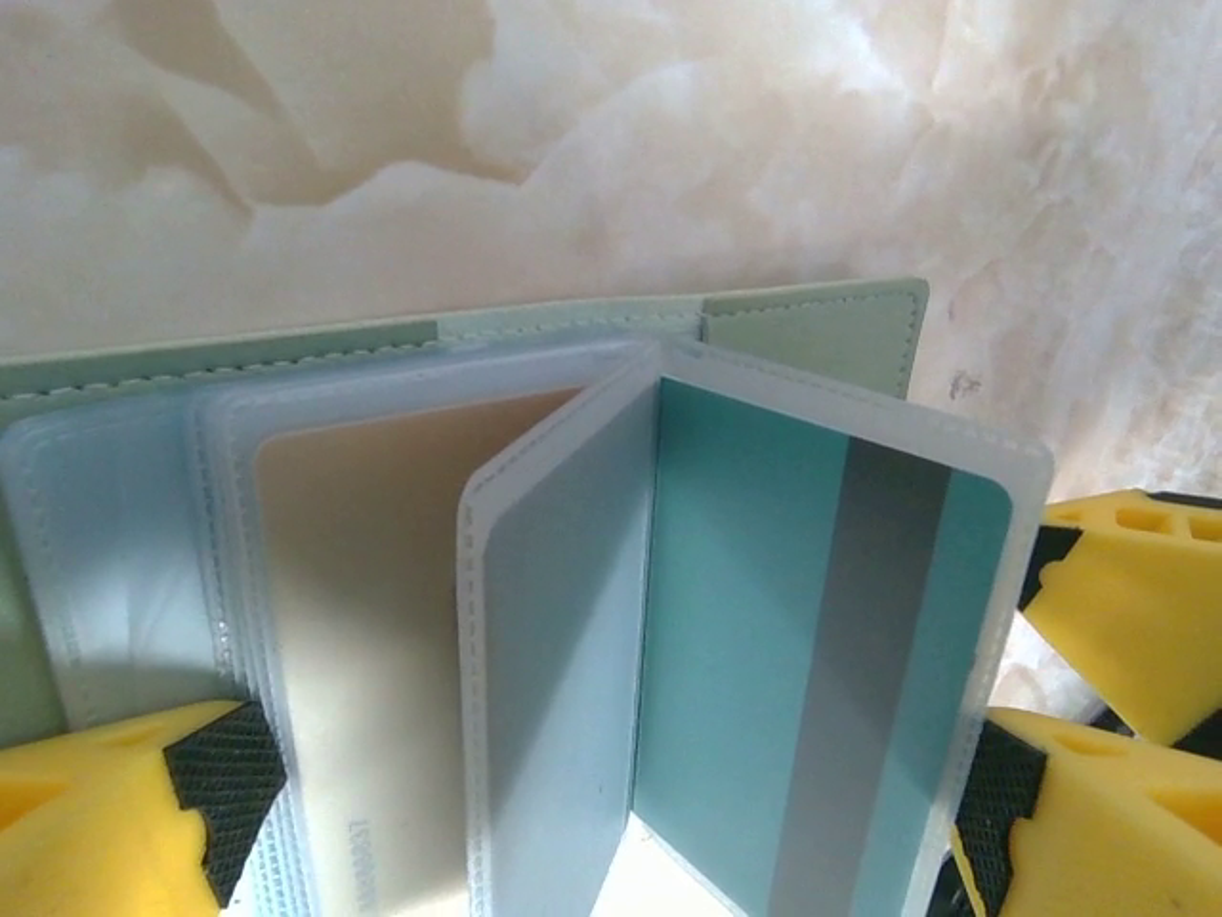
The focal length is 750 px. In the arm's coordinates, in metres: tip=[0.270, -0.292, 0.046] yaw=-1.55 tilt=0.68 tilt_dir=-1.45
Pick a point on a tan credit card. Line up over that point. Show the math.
Tan credit card: at (363, 631)
Where the gripper would land: (551, 692)
Offset right in the image ≈ -0.019 m
Offset up in the image ≈ 0.011 m
Image right, in the arm's axes = (cos(yaw), sin(yaw)) = (cos(-1.55), sin(-1.55)) = (0.021, -1.000)
Image up, in the arm's axes = (-sin(yaw), cos(yaw)) = (1.000, 0.021)
Move = offset right × image right + offset up × image up = -0.019 × (0.021, -1.000) + 0.011 × (1.000, 0.021) = (0.011, 0.019) m
New position = tip + move = (0.270, -0.292) + (0.011, 0.019) = (0.281, -0.273) m
Length of the move = √(0.011² + 0.019²) = 0.022 m
Lined up already (within 0.02 m)? 0.022 ≥ 0.02, so no
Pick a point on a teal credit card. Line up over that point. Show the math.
Teal credit card: at (802, 650)
Where the gripper would land: (551, 692)
Offset right in the image ≈ 0.029 m
Offset up in the image ≈ 0.005 m
Image right, in the arm's axes = (cos(yaw), sin(yaw)) = (cos(-1.55), sin(-1.55)) = (0.021, -1.000)
Image up, in the arm's axes = (-sin(yaw), cos(yaw)) = (1.000, 0.021)
Move = offset right × image right + offset up × image up = 0.029 × (0.021, -1.000) + 0.005 × (1.000, 0.021) = (0.006, -0.029) m
New position = tip + move = (0.270, -0.292) + (0.006, -0.029) = (0.276, -0.321) m
Length of the move = √(0.006² + (-0.029)²) = 0.030 m
Lined up already (within 0.02 m)? 0.030 ≥ 0.02, so no
